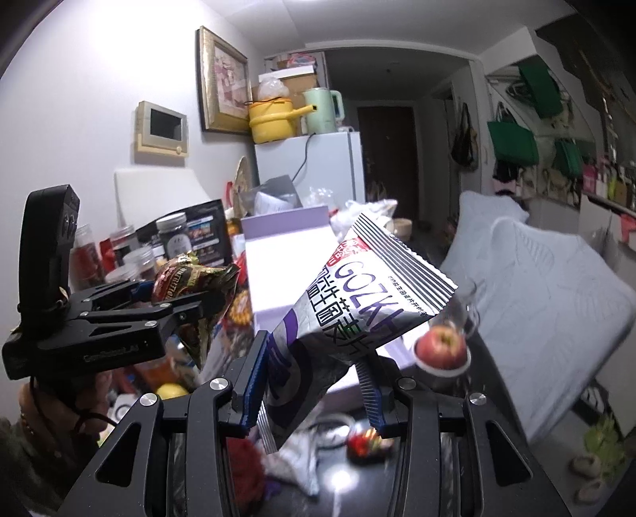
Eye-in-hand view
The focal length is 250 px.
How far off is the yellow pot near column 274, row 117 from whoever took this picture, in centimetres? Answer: Roughly 95.1 centimetres.
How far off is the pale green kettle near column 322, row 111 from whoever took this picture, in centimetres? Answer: 98.5 centimetres, roughly.
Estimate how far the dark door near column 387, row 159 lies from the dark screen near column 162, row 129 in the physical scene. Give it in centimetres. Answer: Roughly 359.6 centimetres in a straight line.
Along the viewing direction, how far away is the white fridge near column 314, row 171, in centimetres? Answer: Maybe 108.9 centimetres.
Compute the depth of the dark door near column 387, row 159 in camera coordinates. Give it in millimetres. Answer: 3441 millimetres, roughly.
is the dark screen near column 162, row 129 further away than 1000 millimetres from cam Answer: no
